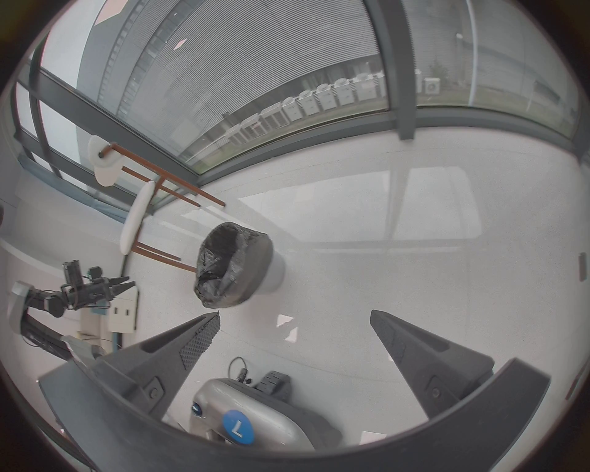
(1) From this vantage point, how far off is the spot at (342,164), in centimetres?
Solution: I'd say 59.9 cm.
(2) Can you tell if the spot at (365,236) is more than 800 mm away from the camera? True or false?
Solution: False.
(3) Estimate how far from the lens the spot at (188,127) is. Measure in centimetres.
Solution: It's about 71.8 cm away.
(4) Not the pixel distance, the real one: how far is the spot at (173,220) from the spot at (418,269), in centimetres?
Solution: About 176.1 cm.
